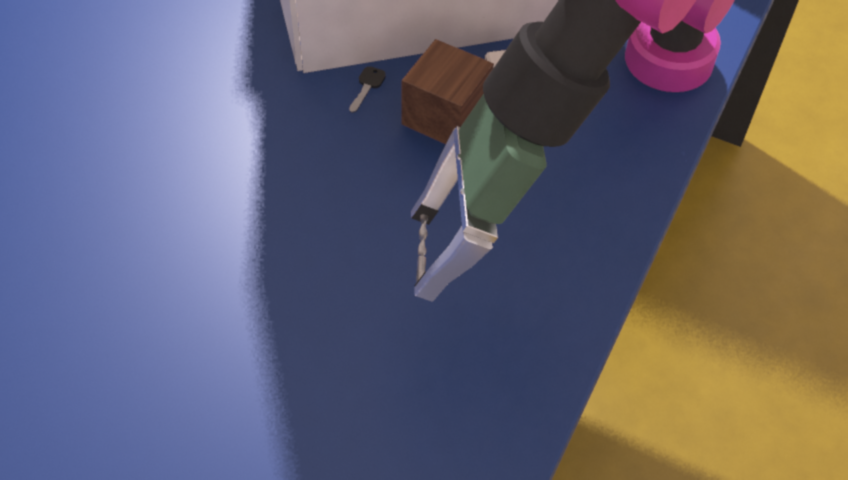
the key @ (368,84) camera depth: 0.937 meters
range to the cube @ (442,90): 0.864 meters
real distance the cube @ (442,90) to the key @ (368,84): 0.097 meters
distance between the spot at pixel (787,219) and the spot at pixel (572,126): 1.194 meters
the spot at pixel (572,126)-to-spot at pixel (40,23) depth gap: 0.343 meters
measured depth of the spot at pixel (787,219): 1.723 meters
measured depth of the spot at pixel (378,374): 0.779 meters
